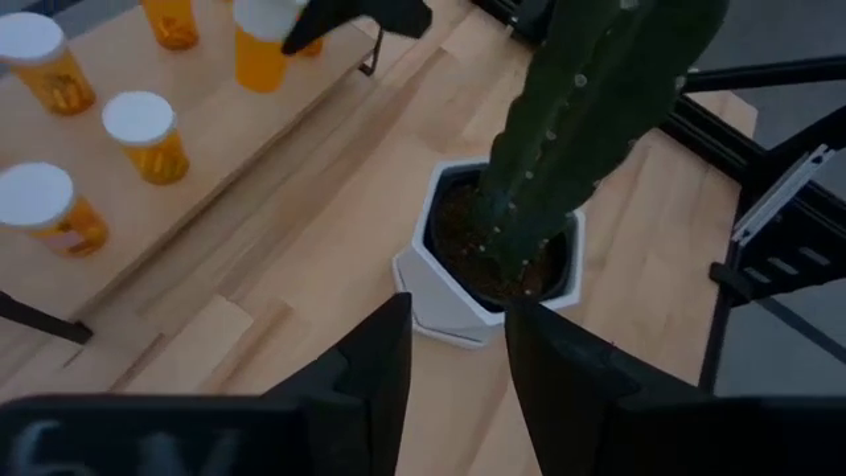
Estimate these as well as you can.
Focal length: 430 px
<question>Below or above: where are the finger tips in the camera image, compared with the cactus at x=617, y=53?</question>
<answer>below</answer>
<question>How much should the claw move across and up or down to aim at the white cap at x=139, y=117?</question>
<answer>left: 21.8 centimetres; up: 3.6 centimetres</answer>
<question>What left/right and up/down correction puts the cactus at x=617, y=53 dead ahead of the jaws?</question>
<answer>right: 6.3 centimetres; up: 6.8 centimetres</answer>
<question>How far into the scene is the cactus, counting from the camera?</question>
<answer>approx. 16.3 centimetres</answer>
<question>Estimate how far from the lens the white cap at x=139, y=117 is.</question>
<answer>approx. 30.6 centimetres</answer>
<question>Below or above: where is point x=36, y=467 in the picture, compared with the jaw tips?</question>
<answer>below</answer>
